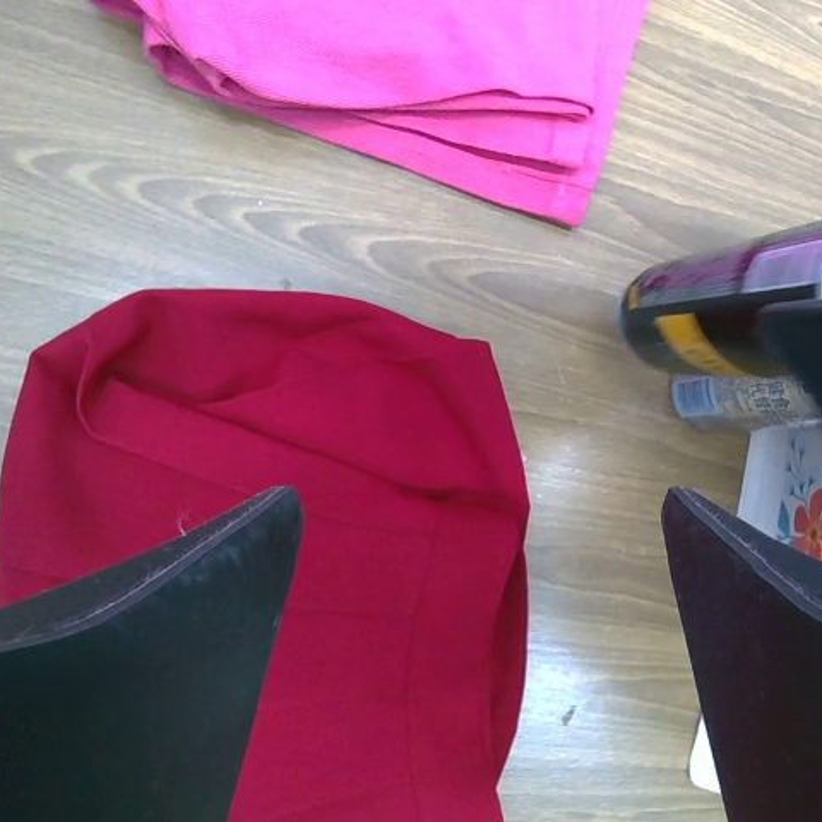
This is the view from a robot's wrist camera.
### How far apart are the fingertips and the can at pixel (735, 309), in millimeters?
151

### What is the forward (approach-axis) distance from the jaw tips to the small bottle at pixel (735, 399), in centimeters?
14.9

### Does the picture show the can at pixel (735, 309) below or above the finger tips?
above

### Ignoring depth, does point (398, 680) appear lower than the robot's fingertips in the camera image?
yes

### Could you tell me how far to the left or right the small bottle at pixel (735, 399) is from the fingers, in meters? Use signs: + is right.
0.125

